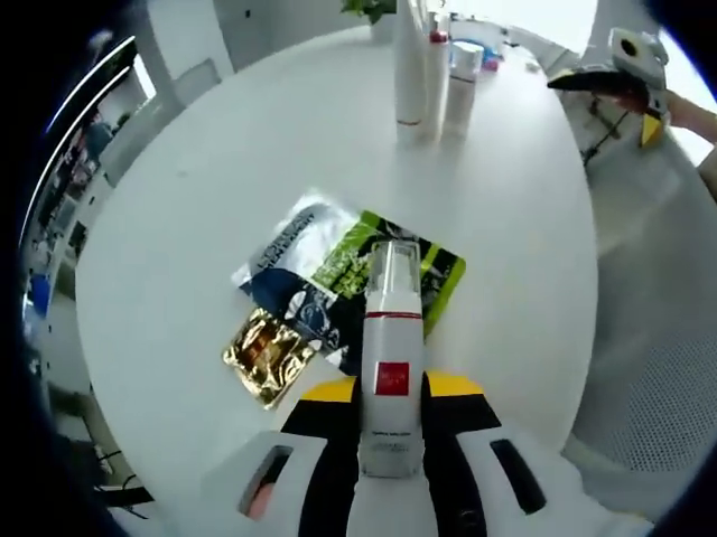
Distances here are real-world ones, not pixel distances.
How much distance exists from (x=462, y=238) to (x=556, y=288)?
0.320ft

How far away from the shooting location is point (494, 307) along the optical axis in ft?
0.540

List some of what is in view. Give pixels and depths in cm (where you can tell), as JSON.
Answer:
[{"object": "upright group", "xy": [431, 67]}, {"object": "white bottle", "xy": [391, 369], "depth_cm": 10.2}, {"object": "white table", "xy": [202, 224], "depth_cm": 21.4}]

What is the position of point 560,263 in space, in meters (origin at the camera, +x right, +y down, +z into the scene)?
(0.166, -0.011, 0.175)

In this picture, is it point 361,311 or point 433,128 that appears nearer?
point 361,311

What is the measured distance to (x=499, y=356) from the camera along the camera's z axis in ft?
0.493

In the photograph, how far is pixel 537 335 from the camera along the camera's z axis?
153 millimetres

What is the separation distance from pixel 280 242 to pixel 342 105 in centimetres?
25.2

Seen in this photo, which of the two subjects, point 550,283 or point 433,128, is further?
point 433,128

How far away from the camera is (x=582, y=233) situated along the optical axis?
0.188 m

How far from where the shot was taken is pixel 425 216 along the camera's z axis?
19.8cm

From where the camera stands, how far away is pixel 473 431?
6.2 cm

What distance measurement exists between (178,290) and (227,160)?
19.7 centimetres

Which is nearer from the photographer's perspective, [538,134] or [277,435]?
[277,435]

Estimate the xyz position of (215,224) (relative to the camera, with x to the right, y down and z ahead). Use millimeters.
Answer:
(-185, -57, 212)

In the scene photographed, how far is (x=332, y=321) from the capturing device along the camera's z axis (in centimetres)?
16.3

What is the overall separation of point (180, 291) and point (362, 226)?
204mm

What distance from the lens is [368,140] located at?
0.808ft
